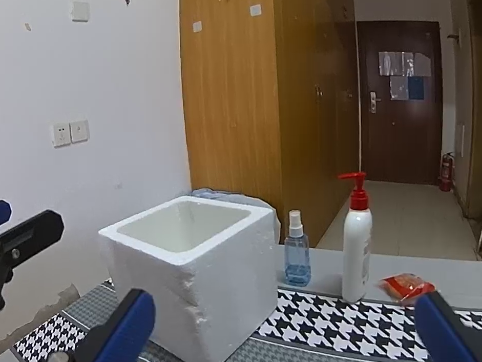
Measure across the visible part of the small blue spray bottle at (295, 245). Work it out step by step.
Real size ≈ 13.4 cm
Endpoints: (293, 209), (298, 286)
Size in the image = √((298 - 293)² + (286 - 209)²) = 77 px
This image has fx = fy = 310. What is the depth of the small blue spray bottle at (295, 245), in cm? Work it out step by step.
Distance = focal length × real size / size in the image = 310 × 13.4 / 77 = 53.9 cm
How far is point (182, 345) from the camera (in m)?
0.34
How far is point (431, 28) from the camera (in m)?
3.05
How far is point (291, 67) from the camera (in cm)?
159.8
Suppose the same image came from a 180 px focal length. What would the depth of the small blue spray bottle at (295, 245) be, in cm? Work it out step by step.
Distance = focal length × real size / size in the image = 180 × 13.4 / 77 = 31.3 cm
